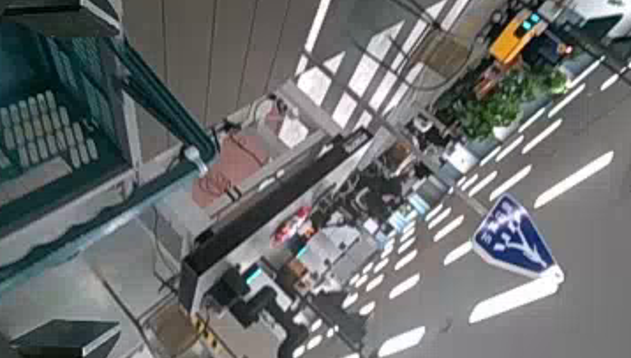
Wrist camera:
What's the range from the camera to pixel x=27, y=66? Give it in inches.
approx. 15.0 inches
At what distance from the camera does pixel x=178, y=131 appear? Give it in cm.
approx. 27.0 centimeters
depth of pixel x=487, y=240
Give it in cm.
approx. 198.1 centimeters
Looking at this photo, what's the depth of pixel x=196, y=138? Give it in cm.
approx. 26.5 centimeters
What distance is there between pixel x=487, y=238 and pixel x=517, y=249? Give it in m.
approx. 0.169 meters
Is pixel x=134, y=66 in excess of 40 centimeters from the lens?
no
